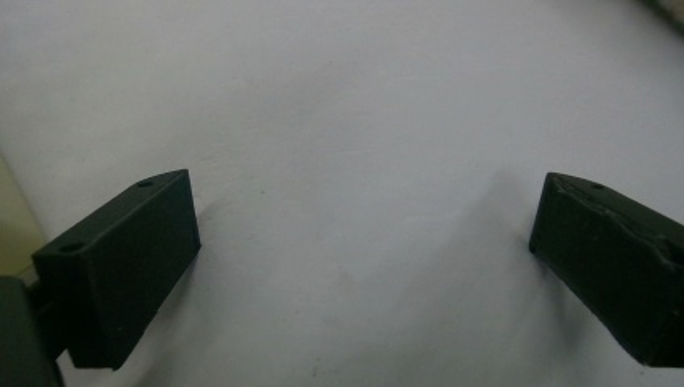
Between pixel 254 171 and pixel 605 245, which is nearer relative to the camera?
pixel 605 245

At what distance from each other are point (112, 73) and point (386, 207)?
0.344ft

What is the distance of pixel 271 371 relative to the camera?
0.08 m

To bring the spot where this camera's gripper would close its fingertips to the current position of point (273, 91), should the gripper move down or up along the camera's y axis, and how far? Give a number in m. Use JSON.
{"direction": "up", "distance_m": 0.030}

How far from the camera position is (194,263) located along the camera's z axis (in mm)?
94

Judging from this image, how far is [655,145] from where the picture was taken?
11.4cm

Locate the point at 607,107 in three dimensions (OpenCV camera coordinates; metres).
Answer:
(0.092, -0.030, 0.120)

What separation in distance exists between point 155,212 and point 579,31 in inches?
6.29

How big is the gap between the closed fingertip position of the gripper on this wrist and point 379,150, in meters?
0.01

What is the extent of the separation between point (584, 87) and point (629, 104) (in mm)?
16

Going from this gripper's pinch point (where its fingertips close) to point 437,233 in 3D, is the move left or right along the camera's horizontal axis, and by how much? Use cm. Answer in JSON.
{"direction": "right", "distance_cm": 2.2}

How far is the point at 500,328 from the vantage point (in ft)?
0.29

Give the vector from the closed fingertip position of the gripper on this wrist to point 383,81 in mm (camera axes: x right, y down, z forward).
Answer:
(9, -34, 14)

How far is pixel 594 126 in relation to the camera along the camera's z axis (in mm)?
116

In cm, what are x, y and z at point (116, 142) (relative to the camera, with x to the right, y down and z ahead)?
(-7.1, -1.6, 10.9)

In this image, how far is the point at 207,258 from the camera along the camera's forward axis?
3.73 inches

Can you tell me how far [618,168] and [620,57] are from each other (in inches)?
1.99

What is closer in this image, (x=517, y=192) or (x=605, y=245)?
(x=605, y=245)

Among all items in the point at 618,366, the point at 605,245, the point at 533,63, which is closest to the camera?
the point at 605,245

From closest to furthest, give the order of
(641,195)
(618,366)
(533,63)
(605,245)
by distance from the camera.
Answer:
(605,245) → (618,366) → (641,195) → (533,63)

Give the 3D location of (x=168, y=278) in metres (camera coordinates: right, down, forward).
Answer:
(-0.037, 0.018, 0.075)

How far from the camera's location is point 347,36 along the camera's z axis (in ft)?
0.43

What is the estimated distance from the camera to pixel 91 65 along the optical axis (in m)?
0.12

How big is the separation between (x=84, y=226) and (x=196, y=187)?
1.73 inches

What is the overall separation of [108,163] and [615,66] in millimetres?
177

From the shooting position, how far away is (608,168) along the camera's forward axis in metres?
0.11

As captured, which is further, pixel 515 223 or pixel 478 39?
pixel 478 39
